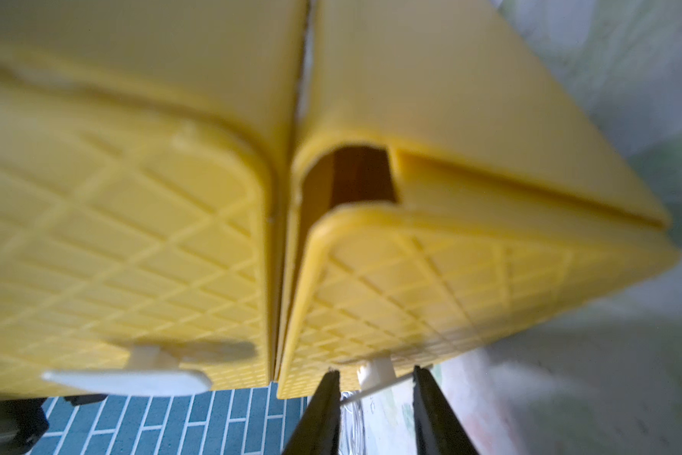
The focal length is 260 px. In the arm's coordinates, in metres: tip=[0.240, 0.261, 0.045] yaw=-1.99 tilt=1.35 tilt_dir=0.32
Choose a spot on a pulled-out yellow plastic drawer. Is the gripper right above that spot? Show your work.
Pulled-out yellow plastic drawer: at (164, 226)
Going straight down, the gripper lands at: (372, 381)
Error right in the picture ≈ 0.053 m, after correcting for the viewing angle (in raw pixels, the point is left of the landing spot)
Error up in the picture ≈ 0.030 m
Picture right, in the arm's axes = (cos(yaw), sin(yaw)) = (cos(-1.99), sin(-1.99)) = (-0.407, -0.913)
Picture up, in the arm's axes = (-sin(yaw), cos(yaw)) = (0.913, -0.407)
Move = error right × picture right + error up × picture up = 0.053 × (-0.407, -0.913) + 0.030 × (0.913, -0.407) = (0.006, -0.061) m
Goal = tip + move = (0.240, 0.261) + (0.006, -0.061) = (0.246, 0.200) m
Distance to move = √(0.006² + (-0.061)²) = 0.061 m
Lined up (within 0.02 m)? 0.061 ≥ 0.02, so no
